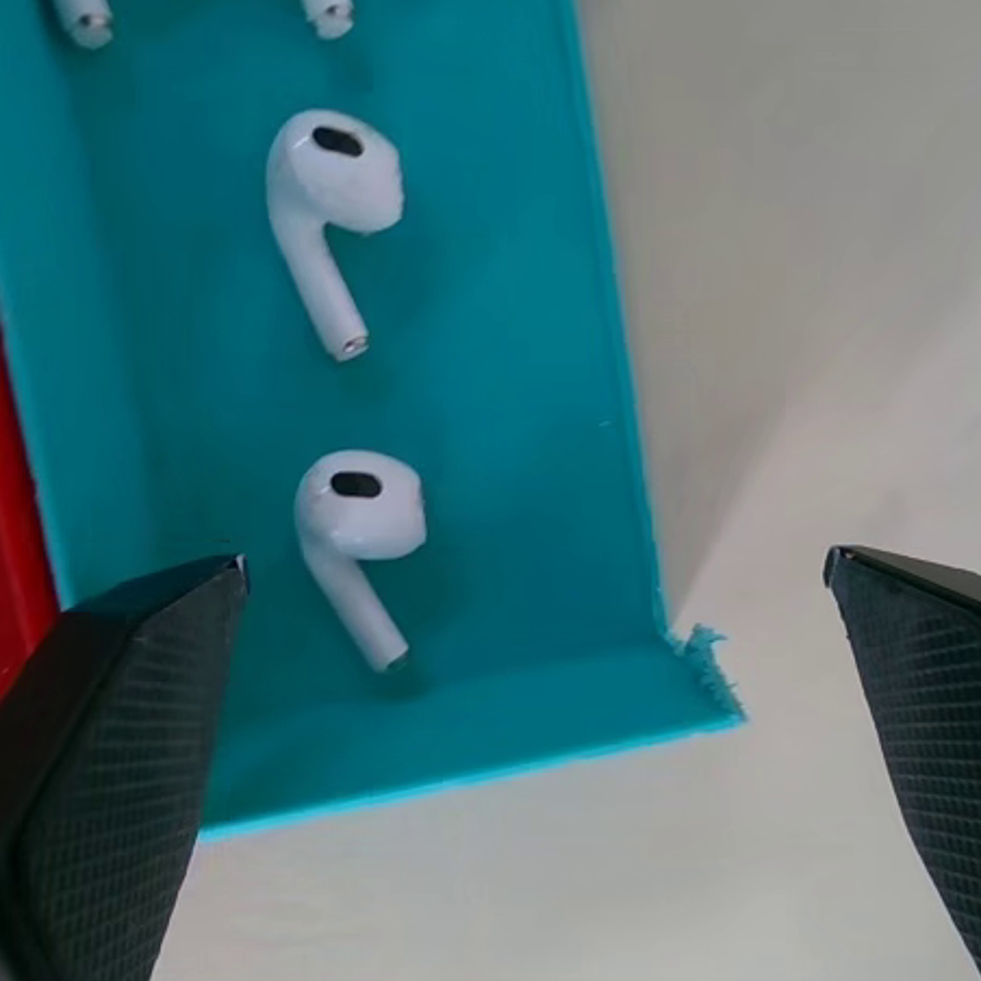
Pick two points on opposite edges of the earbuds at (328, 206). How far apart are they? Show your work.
Real size ≈ 2.6 cm
Opposite edges: (302, 299), (354, 118)
Size in the image = √((354 − 302)² + (299 − 118)²) = 188 px
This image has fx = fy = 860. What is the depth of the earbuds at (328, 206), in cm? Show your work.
Distance from the camera = focal length × real size ÷ size in the image = 860 × 2.6 ÷ 188 = 11.9 cm
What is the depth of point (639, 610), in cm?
14.0
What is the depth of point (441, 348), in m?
0.14
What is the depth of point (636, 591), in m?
0.14
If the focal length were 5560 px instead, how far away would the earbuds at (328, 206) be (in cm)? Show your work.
Distance from the camera = focal length × real size ÷ size in the image = 5560 × 2.6 ÷ 188 = 76.9 cm
